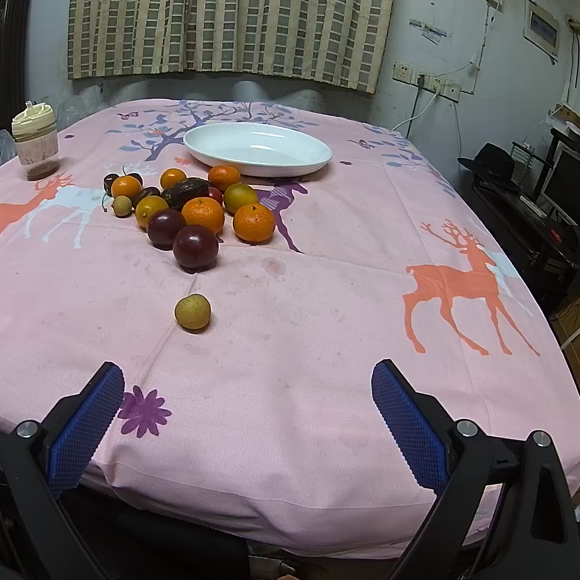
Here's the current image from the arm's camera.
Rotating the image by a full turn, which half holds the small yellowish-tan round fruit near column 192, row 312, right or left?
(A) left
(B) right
A
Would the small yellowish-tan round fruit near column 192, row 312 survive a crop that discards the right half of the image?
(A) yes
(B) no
A
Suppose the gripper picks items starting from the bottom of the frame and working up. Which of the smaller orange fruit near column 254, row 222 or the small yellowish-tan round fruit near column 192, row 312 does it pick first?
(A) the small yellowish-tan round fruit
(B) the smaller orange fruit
A
